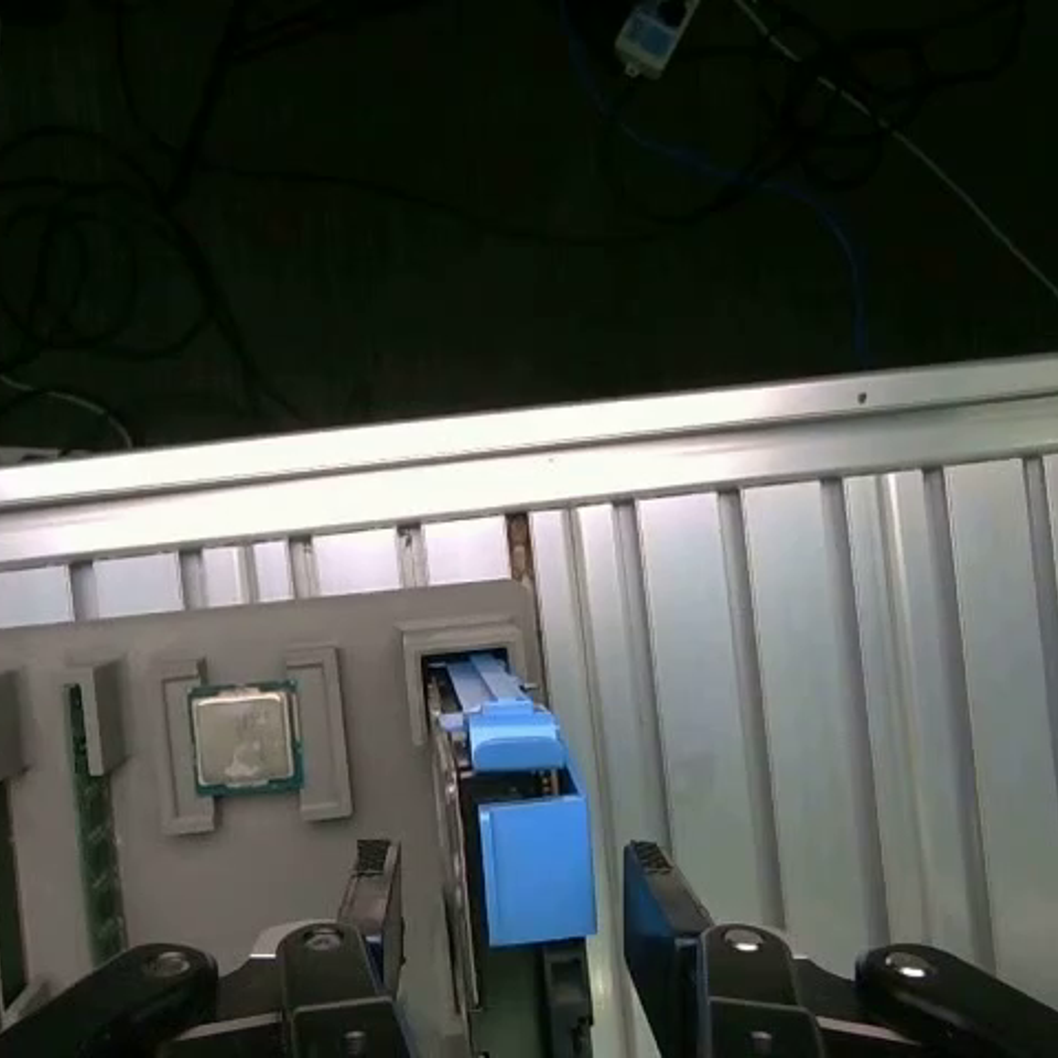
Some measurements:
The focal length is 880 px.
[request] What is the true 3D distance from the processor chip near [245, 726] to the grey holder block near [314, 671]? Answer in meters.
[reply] ~0.03 m
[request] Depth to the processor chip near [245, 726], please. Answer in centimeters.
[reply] ~30 cm
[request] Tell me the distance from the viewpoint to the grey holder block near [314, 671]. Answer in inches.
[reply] ~12 in
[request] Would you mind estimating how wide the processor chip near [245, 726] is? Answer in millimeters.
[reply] ~34 mm
